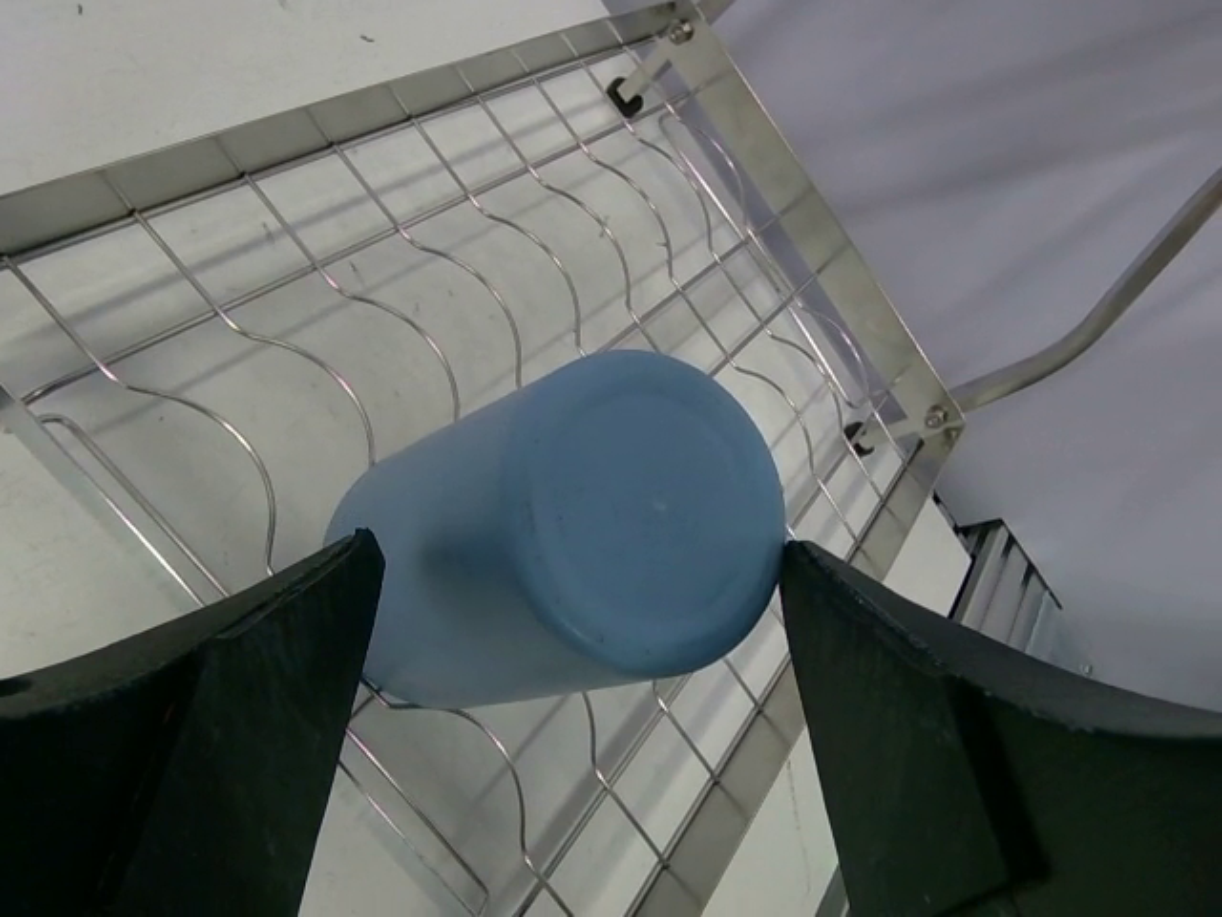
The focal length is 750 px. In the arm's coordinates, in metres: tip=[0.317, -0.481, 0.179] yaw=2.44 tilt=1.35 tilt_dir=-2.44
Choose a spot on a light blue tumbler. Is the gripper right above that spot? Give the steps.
Light blue tumbler: pixel (573, 518)
Where the gripper would land: (578, 552)
Error right in the picture ~ -0.015 m
Error up in the picture ~ -0.002 m
Picture right, in the arm's axes = (cos(yaw), sin(yaw)) = (cos(2.44), sin(2.44)) = (-0.764, 0.645)
Picture up, in the arm's axes = (-sin(yaw), cos(yaw)) = (-0.645, -0.764)
Move = error right * picture right + error up * picture up = -0.015 * (-0.764, 0.645) + (-0.002) * (-0.645, -0.764) = (0.013, -0.008) m
Target = tip + move = (0.317, -0.481) + (0.013, -0.008) = (0.330, -0.489) m
Length of the move = sqrt(0.013**2 + (-0.008)**2) = 0.015 m
Lined up (within 0.02 m)? 0.015 < 0.02, so yes
